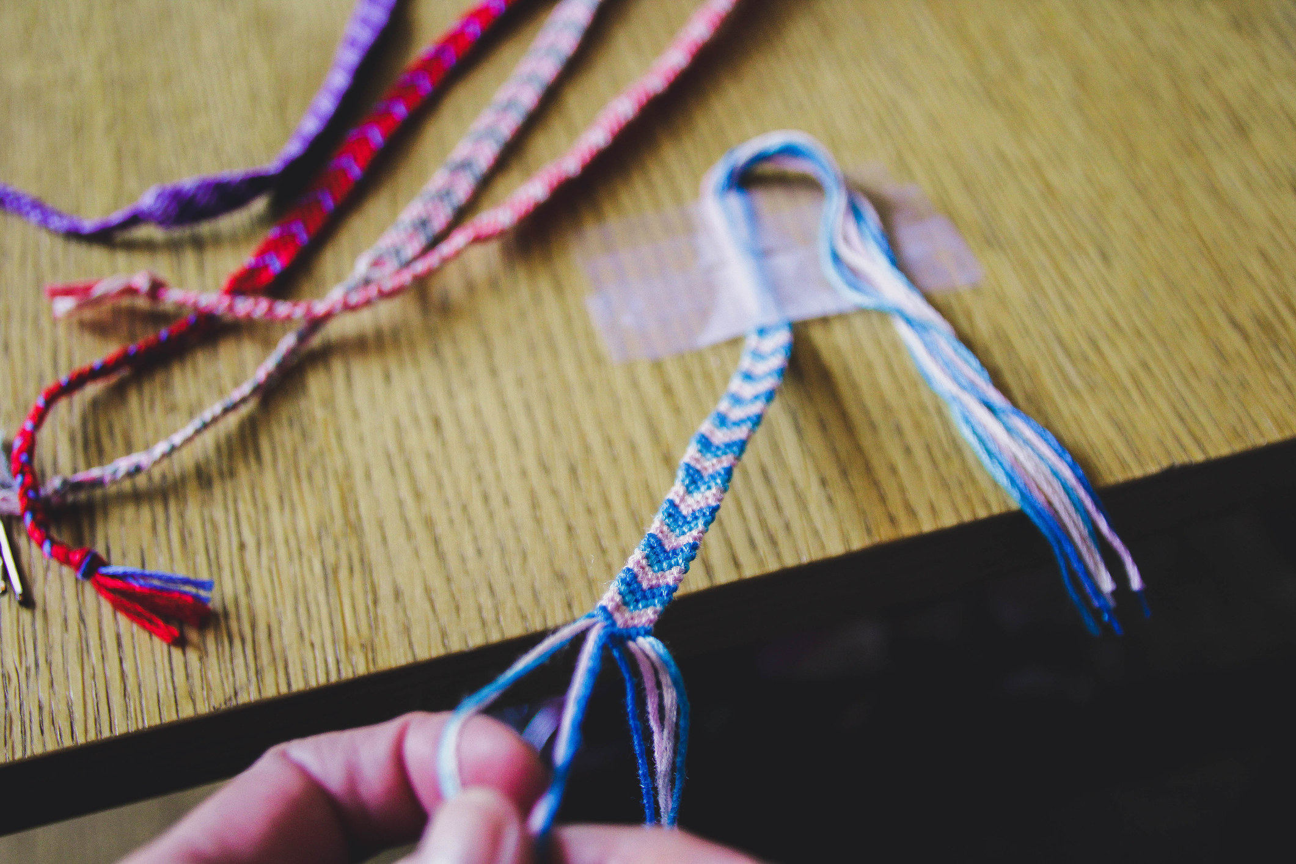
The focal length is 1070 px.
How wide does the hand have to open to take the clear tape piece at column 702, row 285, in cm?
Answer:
Around 2.8 cm across.
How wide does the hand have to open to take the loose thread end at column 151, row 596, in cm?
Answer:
Around 0.9 cm across.
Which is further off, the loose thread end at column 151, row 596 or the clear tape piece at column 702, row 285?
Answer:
The clear tape piece is more distant.
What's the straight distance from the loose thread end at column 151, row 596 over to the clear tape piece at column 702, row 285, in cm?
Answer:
Best guess: 11.4 cm.
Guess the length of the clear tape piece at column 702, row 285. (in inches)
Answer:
Around 2.9 in, longest side.
